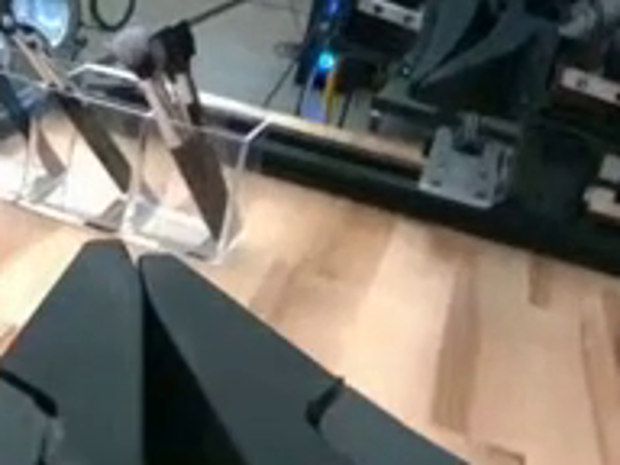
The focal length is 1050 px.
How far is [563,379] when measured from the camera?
19.05 inches

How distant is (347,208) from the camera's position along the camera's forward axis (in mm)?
590

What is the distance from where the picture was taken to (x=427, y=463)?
0.230 ft

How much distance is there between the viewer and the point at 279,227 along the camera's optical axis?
548 mm

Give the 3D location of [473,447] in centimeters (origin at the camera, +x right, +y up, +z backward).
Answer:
(5.6, -7.8, -42.2)

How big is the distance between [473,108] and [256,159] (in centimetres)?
12.3

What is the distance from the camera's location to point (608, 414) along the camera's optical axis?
0.467 meters

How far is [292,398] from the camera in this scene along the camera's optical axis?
0.076 metres

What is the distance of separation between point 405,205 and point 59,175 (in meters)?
0.194

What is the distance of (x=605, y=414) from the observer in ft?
1.529

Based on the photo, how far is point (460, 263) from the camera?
1.834 ft

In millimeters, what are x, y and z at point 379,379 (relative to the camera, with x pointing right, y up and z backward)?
(25, -57, -445)

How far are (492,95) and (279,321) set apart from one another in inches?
7.23

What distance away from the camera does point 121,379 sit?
0.076 metres

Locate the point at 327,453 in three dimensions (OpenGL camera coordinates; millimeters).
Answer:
(1, -14, -69)
